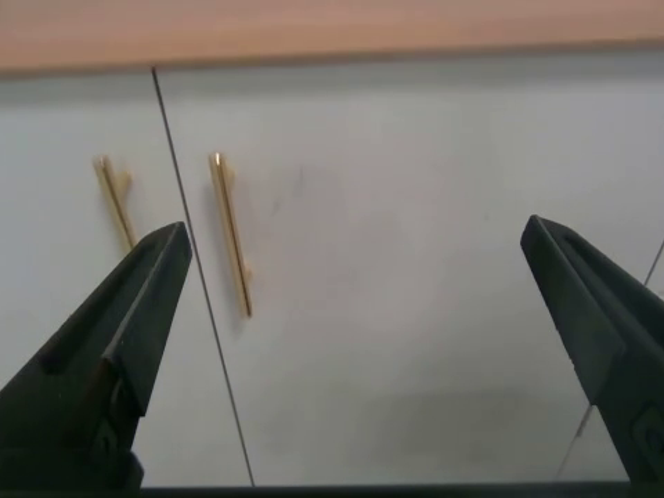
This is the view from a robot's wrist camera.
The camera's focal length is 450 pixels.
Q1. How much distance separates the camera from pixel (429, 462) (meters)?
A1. That's 0.565 m.

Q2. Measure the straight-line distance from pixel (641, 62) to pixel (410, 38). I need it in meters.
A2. Roughly 0.150 m.

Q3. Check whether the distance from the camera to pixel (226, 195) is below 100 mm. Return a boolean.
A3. false

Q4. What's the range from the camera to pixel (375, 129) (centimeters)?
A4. I'd estimate 29.8 cm.

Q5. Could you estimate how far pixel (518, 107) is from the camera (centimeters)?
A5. 29.4 cm from the camera.

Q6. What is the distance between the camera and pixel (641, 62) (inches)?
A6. 11.1 in or so.

